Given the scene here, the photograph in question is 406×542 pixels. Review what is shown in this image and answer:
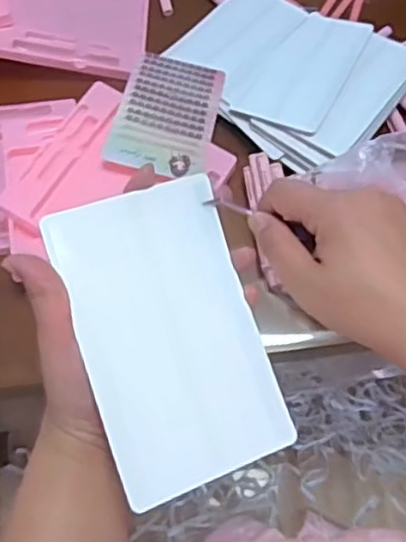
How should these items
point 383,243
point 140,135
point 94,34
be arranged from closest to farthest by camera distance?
1. point 383,243
2. point 140,135
3. point 94,34

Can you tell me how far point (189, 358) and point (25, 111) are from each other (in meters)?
0.484

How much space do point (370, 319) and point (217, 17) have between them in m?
0.595

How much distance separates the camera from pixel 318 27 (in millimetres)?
802

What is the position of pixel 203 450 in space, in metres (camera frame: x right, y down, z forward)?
(0.000, 0.101, 0.389)

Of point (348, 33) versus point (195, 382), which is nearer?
point (195, 382)

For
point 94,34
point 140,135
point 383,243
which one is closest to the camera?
point 383,243

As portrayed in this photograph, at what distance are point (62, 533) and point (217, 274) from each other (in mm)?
169

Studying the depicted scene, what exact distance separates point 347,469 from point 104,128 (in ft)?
3.283

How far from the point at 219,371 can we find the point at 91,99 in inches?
17.54

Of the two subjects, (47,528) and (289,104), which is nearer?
(47,528)

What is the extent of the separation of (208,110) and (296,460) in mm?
932

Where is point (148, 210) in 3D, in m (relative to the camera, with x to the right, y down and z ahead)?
(-0.033, -0.037, 0.404)

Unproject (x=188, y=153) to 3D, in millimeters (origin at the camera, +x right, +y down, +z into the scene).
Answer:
(-16, -128, 721)

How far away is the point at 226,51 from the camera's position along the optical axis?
2.651ft

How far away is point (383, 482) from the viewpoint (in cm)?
144.1

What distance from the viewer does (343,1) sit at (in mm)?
870

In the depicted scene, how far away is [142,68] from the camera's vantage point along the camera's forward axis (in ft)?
2.537

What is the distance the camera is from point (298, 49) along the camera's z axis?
0.793 m

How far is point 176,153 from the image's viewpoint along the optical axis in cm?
72.1

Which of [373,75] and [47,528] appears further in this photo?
[373,75]

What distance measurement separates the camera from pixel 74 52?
2.609 ft

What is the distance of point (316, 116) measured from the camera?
74.1 cm
